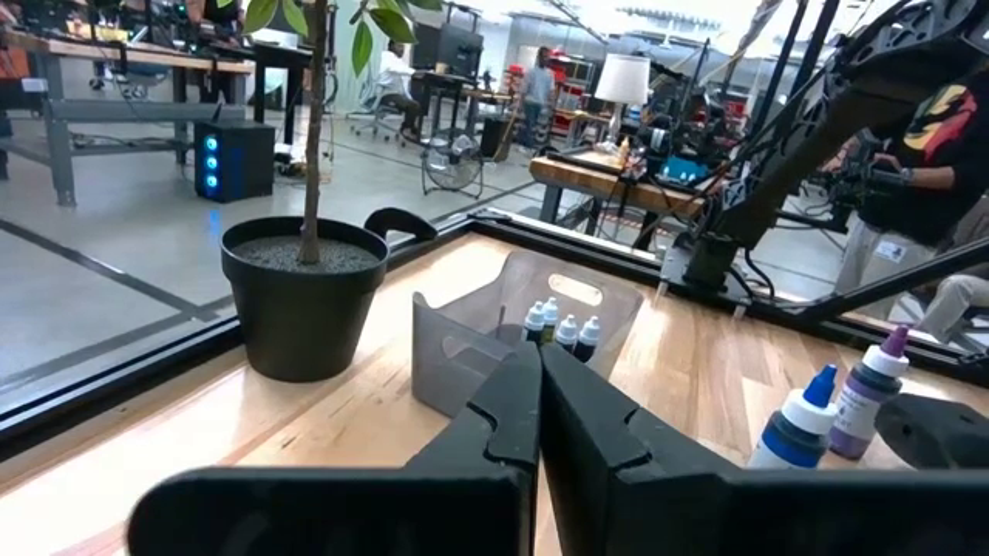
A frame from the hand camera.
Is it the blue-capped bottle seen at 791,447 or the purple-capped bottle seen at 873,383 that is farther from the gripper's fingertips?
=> purple-capped bottle
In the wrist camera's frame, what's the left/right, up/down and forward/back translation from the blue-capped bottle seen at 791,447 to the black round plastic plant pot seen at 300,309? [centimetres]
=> left 31.7, up 8.3 and forward 3.6
